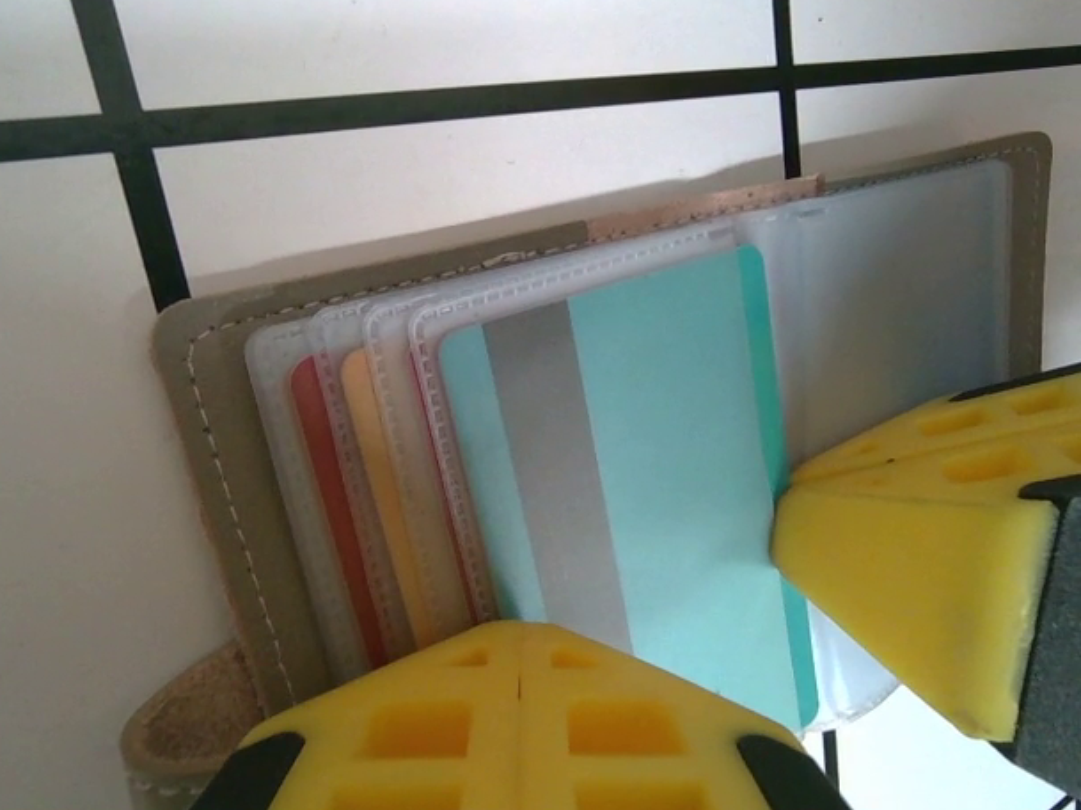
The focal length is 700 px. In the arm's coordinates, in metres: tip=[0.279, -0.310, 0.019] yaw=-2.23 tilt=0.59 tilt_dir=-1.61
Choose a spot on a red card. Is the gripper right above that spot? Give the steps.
Red card: pixel (322, 485)
Where the gripper would land: (483, 623)
Gap right in the image ~ -0.025 m
Gap up in the image ~ 0.025 m
Image right, in the arm's axes = (cos(yaw), sin(yaw)) = (cos(-2.23), sin(-2.23)) = (-0.612, -0.790)
Image up, in the arm's axes = (-sin(yaw), cos(yaw)) = (0.790, -0.612)
Move = gap right * image right + gap up * image up = -0.025 * (-0.612, -0.790) + 0.025 * (0.790, -0.612) = (0.035, 0.004) m
New position = tip + move = (0.279, -0.310) + (0.035, 0.004) = (0.314, -0.306) m
Length of the move = sqrt(0.035**2 + 0.004**2) = 0.035 m
Lined up (within 0.02 m)? 0.035 >= 0.02, so no
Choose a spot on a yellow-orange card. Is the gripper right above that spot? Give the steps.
Yellow-orange card: pixel (380, 485)
Where the gripper would land: (483, 623)
Gap right in the image ~ -0.018 m
Gap up in the image ~ 0.025 m
Image right, in the arm's axes = (cos(yaw), sin(yaw)) = (cos(-2.23), sin(-2.23)) = (-0.612, -0.790)
Image up, in the arm's axes = (-sin(yaw), cos(yaw)) = (0.790, -0.612)
Move = gap right * image right + gap up * image up = -0.018 * (-0.612, -0.790) + 0.025 * (0.790, -0.612) = (0.031, -0.001) m
New position = tip + move = (0.279, -0.310) + (0.031, -0.001) = (0.310, -0.311) m
Length of the move = sqrt(0.031**2 + (-0.001)**2) = 0.031 m
Lined up (within 0.02 m)? 0.031 >= 0.02, so no
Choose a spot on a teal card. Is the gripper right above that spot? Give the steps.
Teal card: pixel (673, 450)
Where the gripper would land: (483, 623)
Gap right in the image ~ 0.026 m
Gap up in the image ~ 0.025 m
Image right, in the arm's axes = (cos(yaw), sin(yaw)) = (cos(-2.23), sin(-2.23)) = (-0.612, -0.790)
Image up, in the arm's axes = (-sin(yaw), cos(yaw)) = (0.790, -0.612)
Move = gap right * image right + gap up * image up = 0.026 * (-0.612, -0.790) + 0.025 * (0.790, -0.612) = (0.004, -0.036) m
New position = tip + move = (0.279, -0.310) + (0.004, -0.036) = (0.283, -0.346) m
Length of the move = sqrt(0.004**2 + (-0.036)**2) = 0.036 m
Lined up (within 0.02 m)? 0.036 >= 0.02, so no
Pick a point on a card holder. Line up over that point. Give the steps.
Card holder: pixel (212, 450)
Where the gripper would land: (483, 623)
Gap right in the image ~ -0.036 m
Gap up in the image ~ 0.030 m
Image right, in the arm's axes = (cos(yaw), sin(yaw)) = (cos(-2.23), sin(-2.23)) = (-0.612, -0.790)
Image up, in the arm's axes = (-sin(yaw), cos(yaw)) = (0.790, -0.612)
Move = gap right * image right + gap up * image up = -0.036 * (-0.612, -0.790) + 0.030 * (0.790, -0.612) = (0.046, 0.010) m
New position = tip + move = (0.279, -0.310) + (0.046, 0.010) = (0.325, -0.300) m
Length of the move = sqrt(0.046**2 + 0.010**2) = 0.047 m
Lined up before the move (within 0.02 m)? 0.047 >= 0.02, so no
